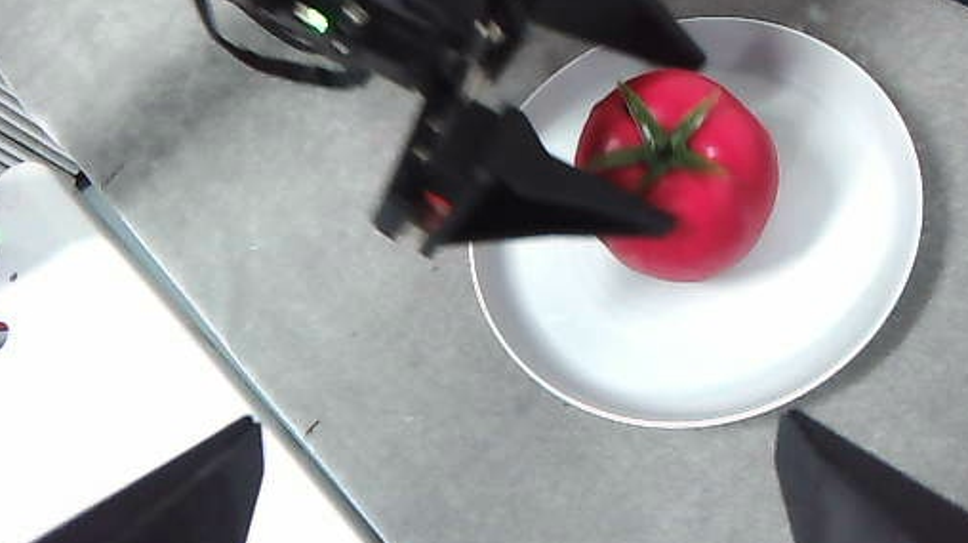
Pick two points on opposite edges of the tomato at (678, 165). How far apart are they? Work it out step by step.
Real size ≈ 7.8 cm
Endpoints: (646, 73), (717, 273)
Apparent size = √((717 - 646)² + (273 - 73)²) = 212 px
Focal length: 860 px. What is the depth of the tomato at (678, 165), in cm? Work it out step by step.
Distance from the camera = focal length × real size / apparent size = 860 × 7.8 / 212 = 31.6 cm
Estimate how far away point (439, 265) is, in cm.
40.7
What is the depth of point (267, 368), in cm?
41.8
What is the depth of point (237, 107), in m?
0.50
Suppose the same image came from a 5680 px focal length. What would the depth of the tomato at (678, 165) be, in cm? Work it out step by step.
Distance from the camera = focal length × real size / apparent size = 5680 × 7.8 / 212 = 209.0 cm
